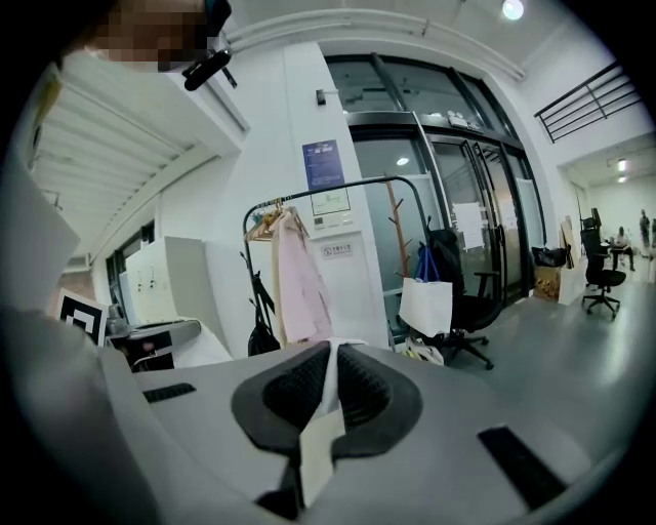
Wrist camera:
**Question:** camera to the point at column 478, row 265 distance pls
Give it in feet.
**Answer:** 5.1ft

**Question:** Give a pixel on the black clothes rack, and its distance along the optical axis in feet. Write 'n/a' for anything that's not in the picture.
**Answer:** column 360, row 183, 2.6ft

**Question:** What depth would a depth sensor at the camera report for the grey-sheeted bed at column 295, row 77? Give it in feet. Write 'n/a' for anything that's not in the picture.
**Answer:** n/a

